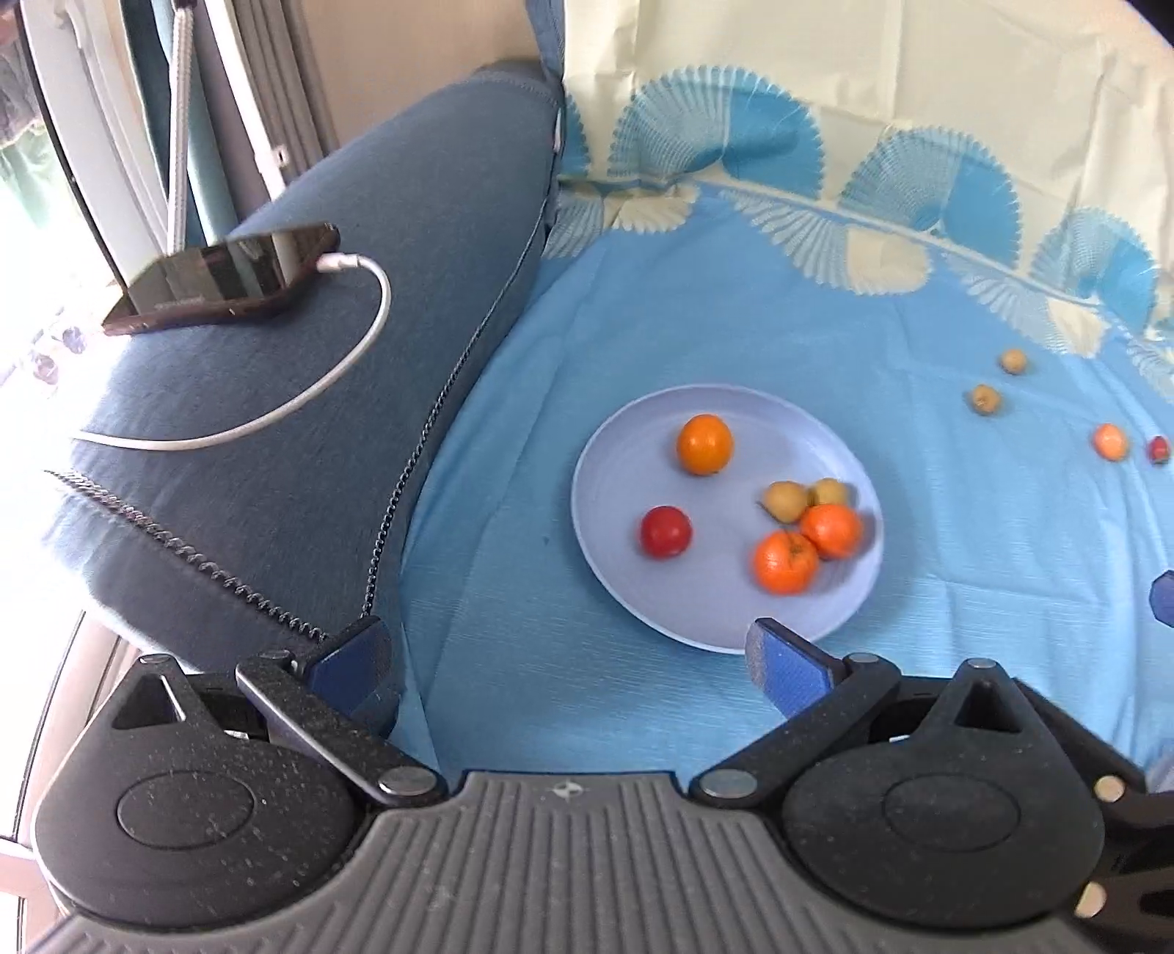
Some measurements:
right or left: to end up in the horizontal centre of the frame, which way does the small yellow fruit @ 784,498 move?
left

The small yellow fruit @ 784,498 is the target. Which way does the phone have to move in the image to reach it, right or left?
right

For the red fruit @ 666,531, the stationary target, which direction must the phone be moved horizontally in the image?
right

